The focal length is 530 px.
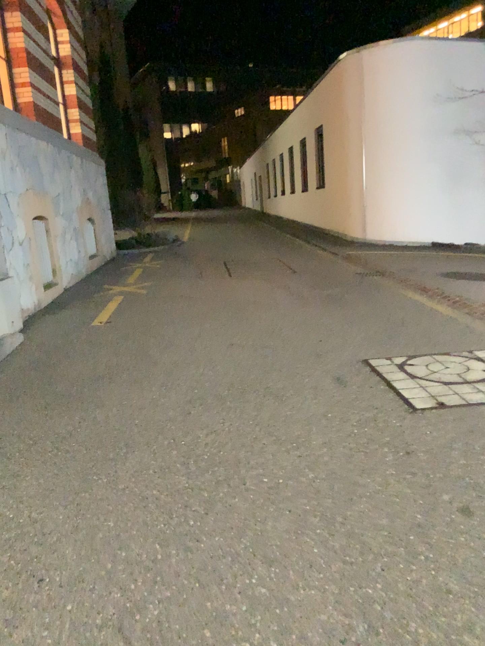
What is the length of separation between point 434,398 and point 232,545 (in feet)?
6.31

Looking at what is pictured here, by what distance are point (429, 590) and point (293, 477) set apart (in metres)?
0.92

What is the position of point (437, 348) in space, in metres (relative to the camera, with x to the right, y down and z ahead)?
(1.62, 0.27, 4.43)

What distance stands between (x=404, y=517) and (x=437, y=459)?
571mm

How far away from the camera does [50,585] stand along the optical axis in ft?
6.77

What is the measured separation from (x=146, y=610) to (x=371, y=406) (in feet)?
6.80

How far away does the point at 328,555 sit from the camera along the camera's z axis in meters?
2.16

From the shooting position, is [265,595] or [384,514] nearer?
[265,595]

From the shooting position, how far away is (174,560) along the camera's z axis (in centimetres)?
217

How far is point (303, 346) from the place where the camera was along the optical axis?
468 centimetres

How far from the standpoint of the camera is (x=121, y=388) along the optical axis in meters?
4.07

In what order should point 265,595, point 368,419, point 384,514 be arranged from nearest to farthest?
1. point 265,595
2. point 384,514
3. point 368,419

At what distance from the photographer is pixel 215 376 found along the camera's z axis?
4.20 metres

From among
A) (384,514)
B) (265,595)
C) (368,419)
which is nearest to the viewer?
(265,595)

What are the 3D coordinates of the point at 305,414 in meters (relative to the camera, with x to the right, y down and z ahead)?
(0.42, 0.64, 3.48)

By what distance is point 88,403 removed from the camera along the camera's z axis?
3832mm

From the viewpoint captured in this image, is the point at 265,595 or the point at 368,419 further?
the point at 368,419

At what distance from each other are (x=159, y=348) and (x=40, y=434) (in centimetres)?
169

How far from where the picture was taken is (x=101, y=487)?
8.96 feet

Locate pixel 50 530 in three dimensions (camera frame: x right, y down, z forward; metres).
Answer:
(-0.86, 0.96, 2.40)

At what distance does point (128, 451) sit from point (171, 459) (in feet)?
0.93

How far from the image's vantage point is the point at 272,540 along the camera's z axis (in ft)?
7.44
